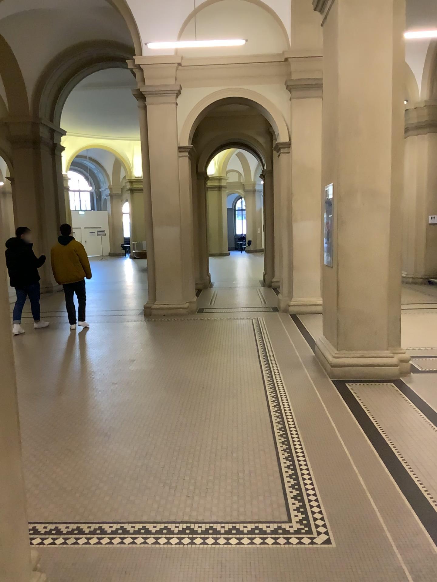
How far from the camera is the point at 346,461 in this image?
331 centimetres

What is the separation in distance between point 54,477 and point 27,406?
1425 millimetres

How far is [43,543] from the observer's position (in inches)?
100

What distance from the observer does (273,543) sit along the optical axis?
2492 mm

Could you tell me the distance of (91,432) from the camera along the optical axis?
388 cm

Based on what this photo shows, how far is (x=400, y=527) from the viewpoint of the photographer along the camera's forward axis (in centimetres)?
258

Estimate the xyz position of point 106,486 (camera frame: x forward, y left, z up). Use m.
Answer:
(3.07, 0.70, -1.28)

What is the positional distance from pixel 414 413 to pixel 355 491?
4.66ft

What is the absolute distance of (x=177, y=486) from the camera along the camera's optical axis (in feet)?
10.0

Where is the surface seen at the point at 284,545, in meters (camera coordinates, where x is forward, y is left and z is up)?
(2.47, -0.34, -1.34)

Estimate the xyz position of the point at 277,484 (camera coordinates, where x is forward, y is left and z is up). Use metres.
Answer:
(3.05, -0.38, -1.26)

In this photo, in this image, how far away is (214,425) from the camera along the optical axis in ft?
13.1

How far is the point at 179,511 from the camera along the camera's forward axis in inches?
110

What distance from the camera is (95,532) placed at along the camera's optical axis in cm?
262
